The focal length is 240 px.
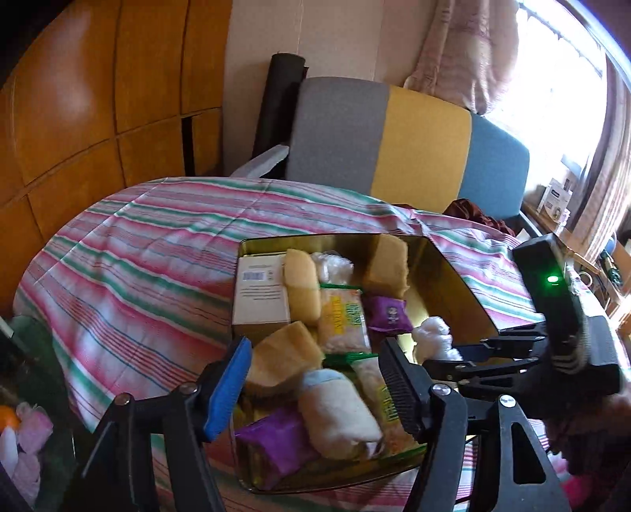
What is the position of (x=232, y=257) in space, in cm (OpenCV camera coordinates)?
(-12.1, -2.7, 34.9)

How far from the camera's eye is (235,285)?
235 millimetres

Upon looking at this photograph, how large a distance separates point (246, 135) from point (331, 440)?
4.799 feet

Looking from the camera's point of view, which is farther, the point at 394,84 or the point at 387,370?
the point at 394,84

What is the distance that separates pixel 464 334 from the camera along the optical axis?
27.0 cm

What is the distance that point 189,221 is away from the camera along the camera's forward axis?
1.366 ft

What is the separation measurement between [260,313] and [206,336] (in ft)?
0.286

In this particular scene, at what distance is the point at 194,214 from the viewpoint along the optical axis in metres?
0.436

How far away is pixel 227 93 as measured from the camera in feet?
3.373

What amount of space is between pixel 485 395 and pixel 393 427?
0.082 metres

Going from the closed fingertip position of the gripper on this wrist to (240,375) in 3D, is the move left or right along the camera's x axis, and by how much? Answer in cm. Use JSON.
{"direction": "left", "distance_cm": 3.2}

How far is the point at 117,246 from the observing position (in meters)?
0.338

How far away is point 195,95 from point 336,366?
1.267 metres

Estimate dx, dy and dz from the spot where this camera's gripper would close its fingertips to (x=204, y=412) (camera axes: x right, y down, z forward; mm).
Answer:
(-37, 12, -64)

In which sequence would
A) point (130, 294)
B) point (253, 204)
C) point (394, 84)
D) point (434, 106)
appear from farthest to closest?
point (394, 84) → point (434, 106) → point (253, 204) → point (130, 294)

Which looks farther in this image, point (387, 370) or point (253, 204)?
point (253, 204)

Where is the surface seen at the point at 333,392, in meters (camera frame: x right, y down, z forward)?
(0.014, 0.085, 0.163)

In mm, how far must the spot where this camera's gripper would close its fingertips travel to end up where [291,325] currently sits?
62

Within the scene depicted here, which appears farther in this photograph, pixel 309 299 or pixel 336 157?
pixel 336 157

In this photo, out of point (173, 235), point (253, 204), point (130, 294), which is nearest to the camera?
point (130, 294)

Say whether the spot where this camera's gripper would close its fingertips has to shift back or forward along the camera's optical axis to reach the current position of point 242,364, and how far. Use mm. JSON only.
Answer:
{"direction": "back", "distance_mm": 28}

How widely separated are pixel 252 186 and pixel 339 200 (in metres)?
0.204

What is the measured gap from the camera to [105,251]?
321 millimetres

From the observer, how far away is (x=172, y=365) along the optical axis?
0.694ft

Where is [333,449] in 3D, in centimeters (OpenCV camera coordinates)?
(1.4, 11.9, 13.4)

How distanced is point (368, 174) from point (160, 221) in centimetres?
81.4

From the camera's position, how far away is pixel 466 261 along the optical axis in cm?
40.8
